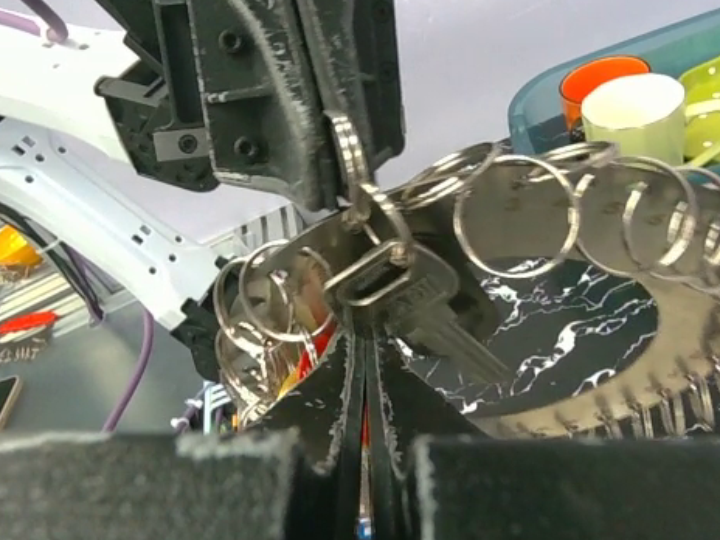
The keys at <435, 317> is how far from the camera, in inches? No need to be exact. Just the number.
5

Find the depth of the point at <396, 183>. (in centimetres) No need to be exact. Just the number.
83

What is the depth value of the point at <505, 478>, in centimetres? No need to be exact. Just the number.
3

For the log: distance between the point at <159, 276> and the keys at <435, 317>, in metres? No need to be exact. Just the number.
0.38

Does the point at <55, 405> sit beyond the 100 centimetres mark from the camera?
no

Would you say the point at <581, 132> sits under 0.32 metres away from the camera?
no

